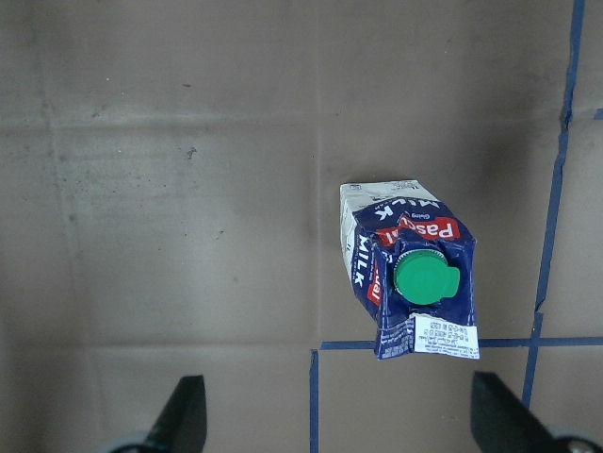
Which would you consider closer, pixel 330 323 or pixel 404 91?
pixel 404 91

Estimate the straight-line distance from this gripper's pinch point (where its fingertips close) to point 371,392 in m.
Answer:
0.34

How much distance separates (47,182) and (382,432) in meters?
0.44

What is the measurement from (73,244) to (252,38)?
263 millimetres

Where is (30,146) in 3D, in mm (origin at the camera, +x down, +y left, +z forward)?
(-76, 254, 406)

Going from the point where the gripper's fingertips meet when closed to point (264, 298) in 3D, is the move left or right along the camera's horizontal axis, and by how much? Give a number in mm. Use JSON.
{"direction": "left", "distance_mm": 51}

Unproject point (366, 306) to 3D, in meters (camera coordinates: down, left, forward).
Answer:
(0.053, -0.043, 0.297)

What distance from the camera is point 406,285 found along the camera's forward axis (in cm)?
24.6

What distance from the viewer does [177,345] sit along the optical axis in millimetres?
461

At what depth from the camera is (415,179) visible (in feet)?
1.36

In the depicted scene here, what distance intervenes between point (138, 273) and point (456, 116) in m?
0.34

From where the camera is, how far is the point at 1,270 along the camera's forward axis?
0.44 m

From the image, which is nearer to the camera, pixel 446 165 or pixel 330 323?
pixel 446 165

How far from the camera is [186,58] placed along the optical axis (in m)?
0.39

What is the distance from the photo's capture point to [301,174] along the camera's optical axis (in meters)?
0.41

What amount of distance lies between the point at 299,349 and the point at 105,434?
24.4 cm

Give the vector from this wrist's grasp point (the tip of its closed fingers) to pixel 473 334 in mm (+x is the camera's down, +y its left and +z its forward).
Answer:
(3, -85, 88)

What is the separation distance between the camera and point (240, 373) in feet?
1.54

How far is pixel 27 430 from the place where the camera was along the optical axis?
490 millimetres

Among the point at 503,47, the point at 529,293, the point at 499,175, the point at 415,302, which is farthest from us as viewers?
the point at 529,293

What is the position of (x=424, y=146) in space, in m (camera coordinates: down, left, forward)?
(-0.075, -0.113, 0.405)

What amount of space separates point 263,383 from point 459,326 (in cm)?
28.1

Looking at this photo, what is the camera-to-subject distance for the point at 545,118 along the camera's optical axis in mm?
398

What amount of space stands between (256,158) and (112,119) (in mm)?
136

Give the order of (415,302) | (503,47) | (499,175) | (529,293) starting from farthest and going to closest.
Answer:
1. (529,293)
2. (499,175)
3. (503,47)
4. (415,302)

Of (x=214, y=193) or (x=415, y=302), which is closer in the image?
(x=415, y=302)

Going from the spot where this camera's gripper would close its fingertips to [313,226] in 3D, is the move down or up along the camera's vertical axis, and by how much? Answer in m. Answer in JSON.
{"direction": "up", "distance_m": 0.060}
